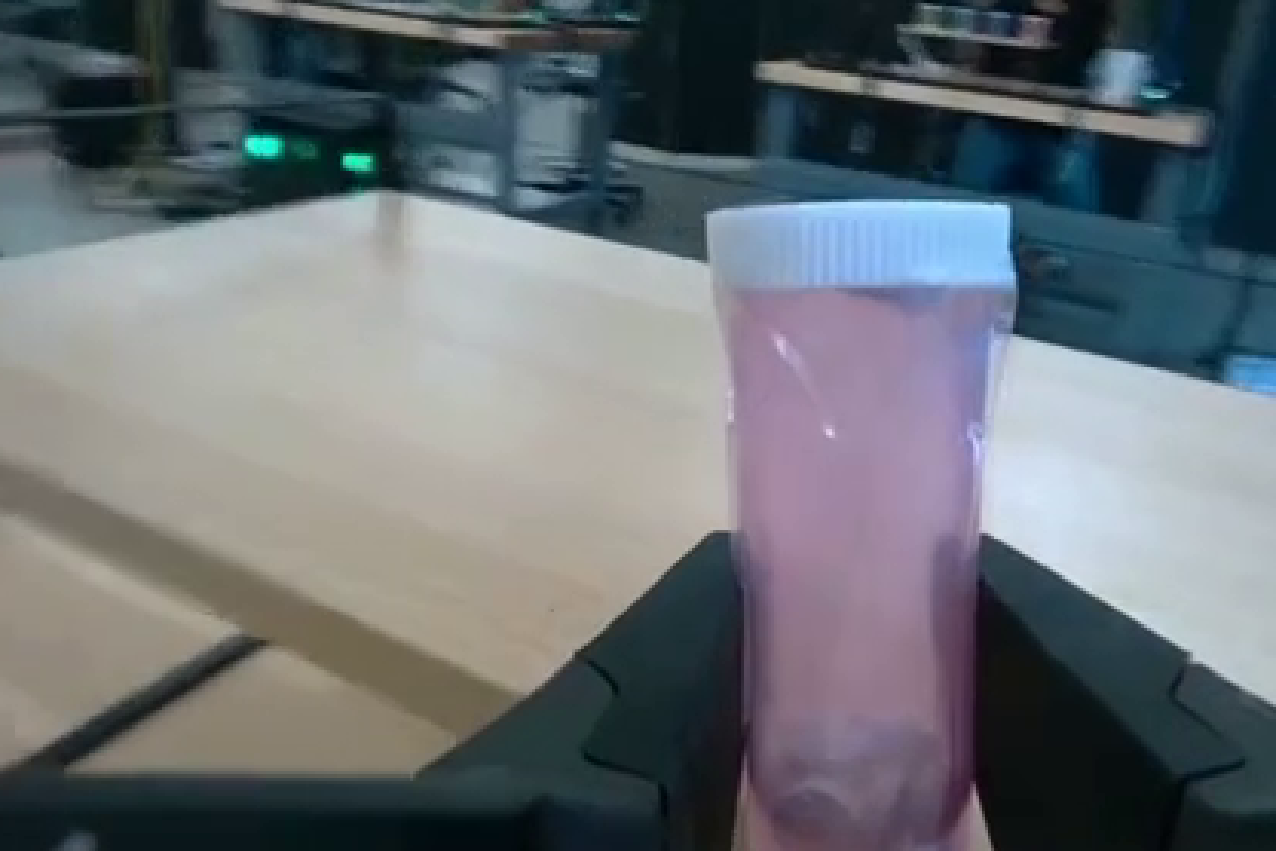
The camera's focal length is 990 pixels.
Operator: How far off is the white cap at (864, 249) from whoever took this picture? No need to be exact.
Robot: I'd estimate 8 cm.
